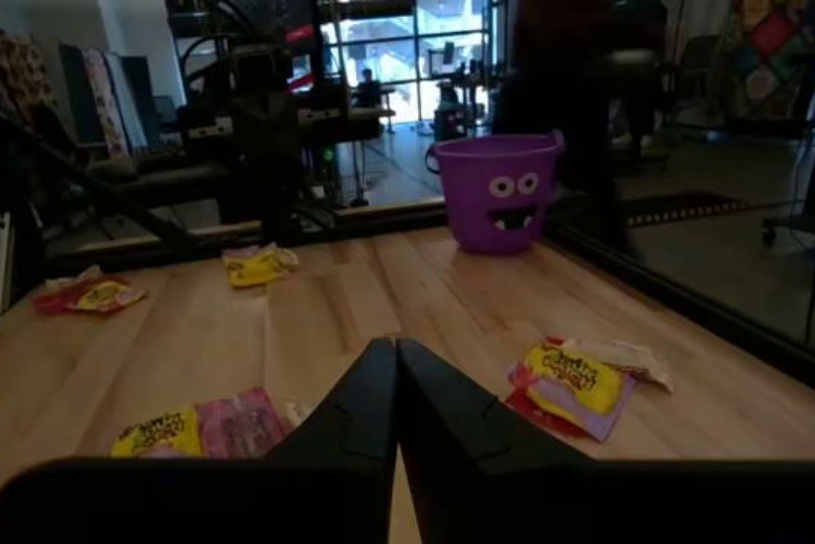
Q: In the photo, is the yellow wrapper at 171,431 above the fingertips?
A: No.
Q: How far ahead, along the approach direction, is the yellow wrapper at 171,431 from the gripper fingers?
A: Along the tool axis, the yellow wrapper at 171,431 sits beyond the tool tip by 0.186m.
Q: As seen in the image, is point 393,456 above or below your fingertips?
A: Point 393,456 appears below the fingertips in the image.
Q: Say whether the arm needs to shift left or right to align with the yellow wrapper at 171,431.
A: In this image, the yellow wrapper at 171,431 sits on the gripper's left.
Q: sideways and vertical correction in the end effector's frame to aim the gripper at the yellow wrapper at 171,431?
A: Aligning the claw with the yellow wrapper at 171,431 in the tool frame takes 0.136m to the left and 0.165m down.
